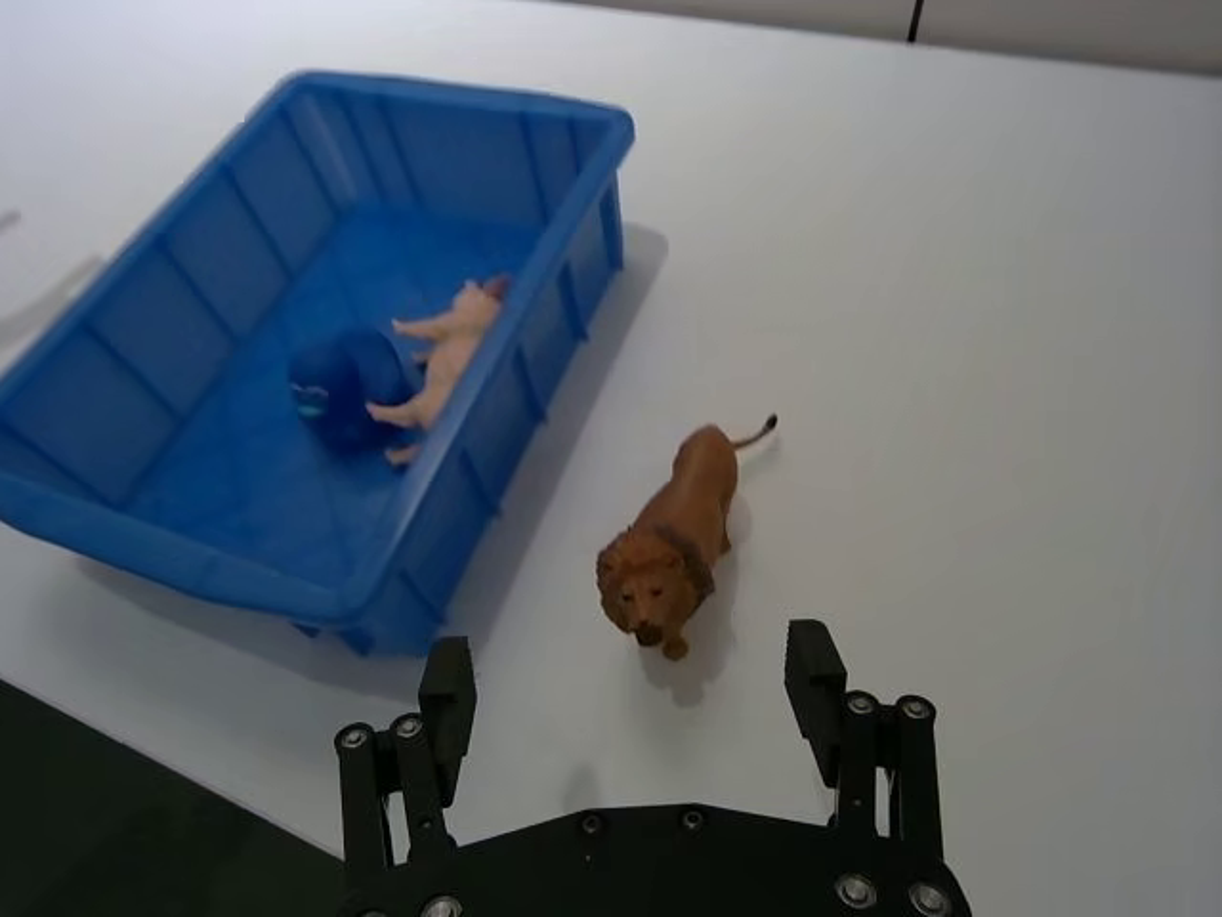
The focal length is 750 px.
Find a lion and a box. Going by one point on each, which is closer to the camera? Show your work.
Lion: at (671, 533), depth ≈ 22.1 cm
Box: at (457, 106), depth ≈ 33.5 cm
Comparison: 22.1 < 33.5
Closer: lion
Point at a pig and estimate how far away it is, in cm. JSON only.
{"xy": [442, 344], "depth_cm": 31.0}
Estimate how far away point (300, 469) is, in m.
0.320
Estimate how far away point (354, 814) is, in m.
0.132
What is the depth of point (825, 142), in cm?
39.9
